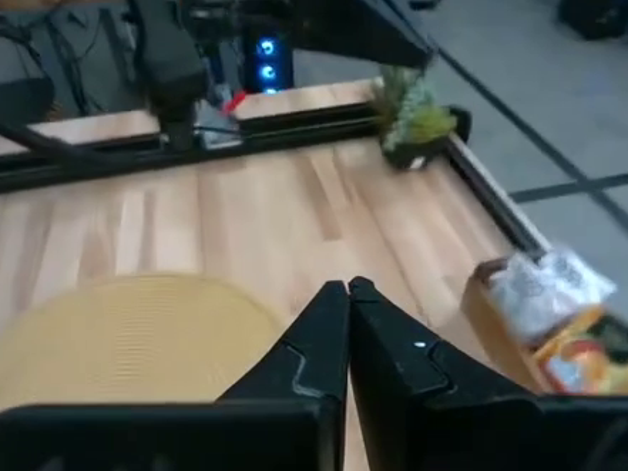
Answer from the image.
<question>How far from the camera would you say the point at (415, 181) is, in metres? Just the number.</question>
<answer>0.626</answer>
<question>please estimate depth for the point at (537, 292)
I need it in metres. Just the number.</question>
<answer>0.400</answer>
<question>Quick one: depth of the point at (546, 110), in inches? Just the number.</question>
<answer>93.6</answer>
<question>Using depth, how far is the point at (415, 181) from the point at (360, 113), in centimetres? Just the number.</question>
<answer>16.8</answer>
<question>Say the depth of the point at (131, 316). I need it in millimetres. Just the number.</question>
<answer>473</answer>
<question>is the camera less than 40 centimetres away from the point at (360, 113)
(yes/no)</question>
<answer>No.</answer>
